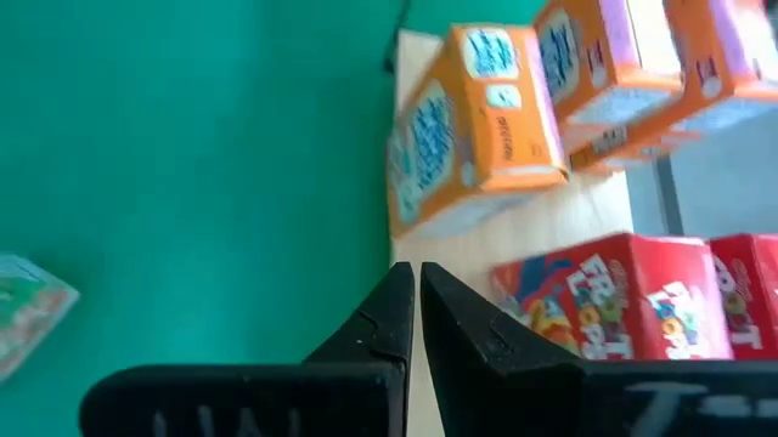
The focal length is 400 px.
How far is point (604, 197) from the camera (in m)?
0.309
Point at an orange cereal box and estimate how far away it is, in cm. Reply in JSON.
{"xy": [612, 66], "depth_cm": 18.3}
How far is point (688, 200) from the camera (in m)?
1.425
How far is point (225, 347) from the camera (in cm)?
25.8
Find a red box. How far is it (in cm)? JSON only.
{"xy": [616, 296], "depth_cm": 16.4}
